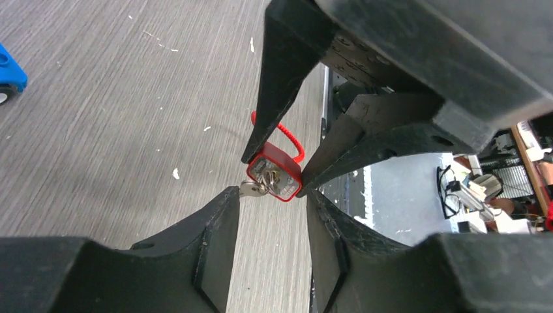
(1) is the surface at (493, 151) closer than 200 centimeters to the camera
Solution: No
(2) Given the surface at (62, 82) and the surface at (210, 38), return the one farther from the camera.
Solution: surface at (210, 38)
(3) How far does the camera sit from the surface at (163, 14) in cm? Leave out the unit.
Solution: 31.9
